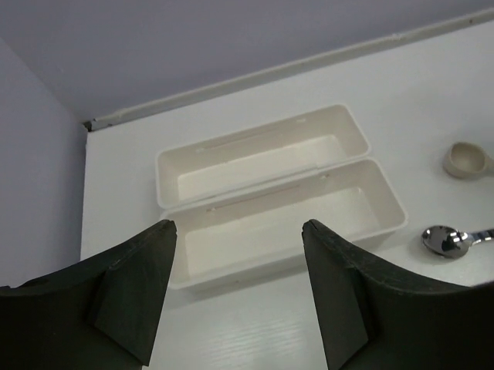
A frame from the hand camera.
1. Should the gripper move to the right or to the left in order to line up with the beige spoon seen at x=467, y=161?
right
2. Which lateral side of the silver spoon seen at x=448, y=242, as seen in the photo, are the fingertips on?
left
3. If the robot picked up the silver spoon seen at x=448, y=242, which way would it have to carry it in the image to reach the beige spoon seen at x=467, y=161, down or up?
up
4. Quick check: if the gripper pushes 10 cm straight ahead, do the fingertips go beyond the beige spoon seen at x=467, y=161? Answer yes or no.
no
